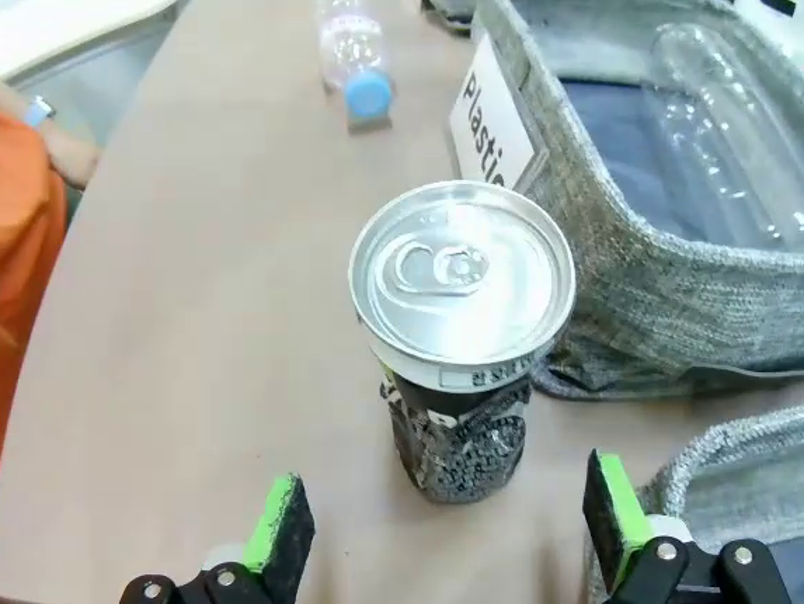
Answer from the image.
For the can at (x=462, y=274), the width is 4.6cm.
Looking at the can at (x=462, y=274) and the blue cap at (x=369, y=92), the one further back is the blue cap.
